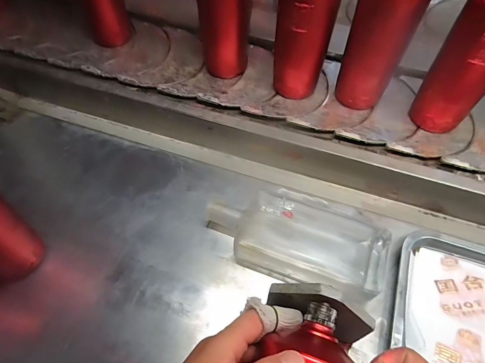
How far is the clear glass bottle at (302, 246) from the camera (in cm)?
40.5
